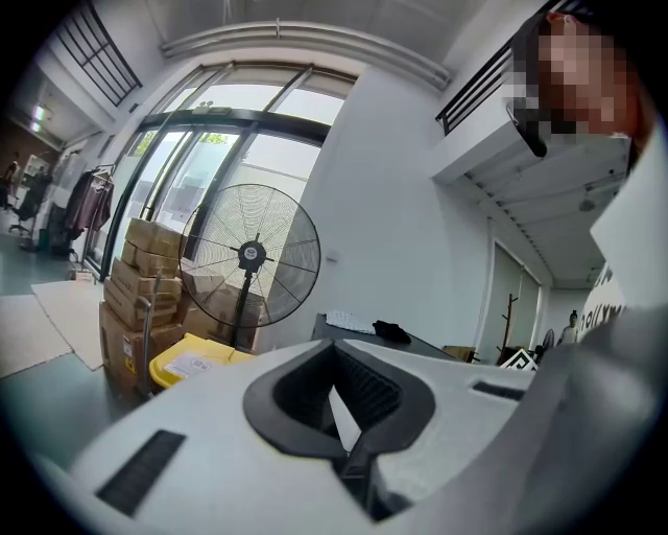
Q: Tell me how far into the scene the floor fan seen at 251,257 sits, measured from the camera. I need it in m. Roughly is fine. Tell me briefly.
A: The floor fan seen at 251,257 sits about 0.7 m away.
Q: Say how far the floor fan seen at 251,257 is from the spot at pixel 327,293. I need it in m. Roughly is fine. Tell me briefly.
A: Roughly 0.6 m in a straight line.
Q: Which has the larger distance to the camera, the spot at pixel 216,240 or the spot at pixel 479,293? Tell me briefly.
A: Looks like the spot at pixel 479,293.
Q: In this photo, does the spot at pixel 364,175 lie less than 2 m from the point the shot was taken from? (yes/no)
A: yes
